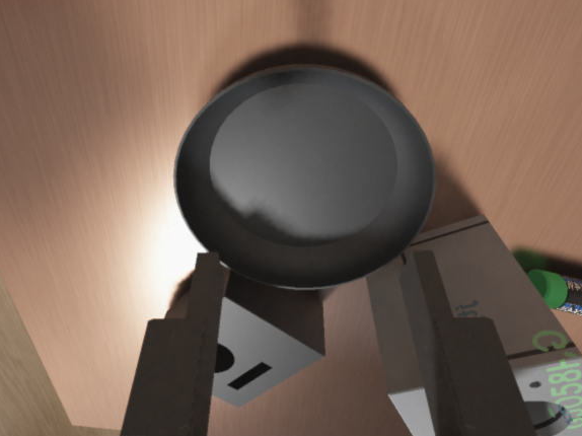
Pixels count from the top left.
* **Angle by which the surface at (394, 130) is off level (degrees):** 41
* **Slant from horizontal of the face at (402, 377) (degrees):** 90
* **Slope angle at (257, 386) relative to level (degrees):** 0
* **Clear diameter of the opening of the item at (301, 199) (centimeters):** 10.9
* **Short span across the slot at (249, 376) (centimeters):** 0.8
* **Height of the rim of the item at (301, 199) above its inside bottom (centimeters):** 2.0
